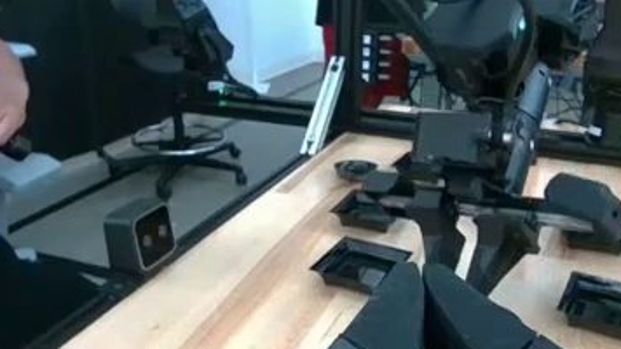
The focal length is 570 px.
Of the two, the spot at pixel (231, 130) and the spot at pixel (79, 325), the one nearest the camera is the spot at pixel (79, 325).
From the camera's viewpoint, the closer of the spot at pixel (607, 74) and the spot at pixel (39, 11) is the spot at pixel (607, 74).
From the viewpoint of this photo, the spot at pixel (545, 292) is 0.42 m away.
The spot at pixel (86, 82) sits 3.16 m from the camera.
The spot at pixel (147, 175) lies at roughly 3.13 m from the camera.
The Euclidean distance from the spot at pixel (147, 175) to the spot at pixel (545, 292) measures 2.90 m.
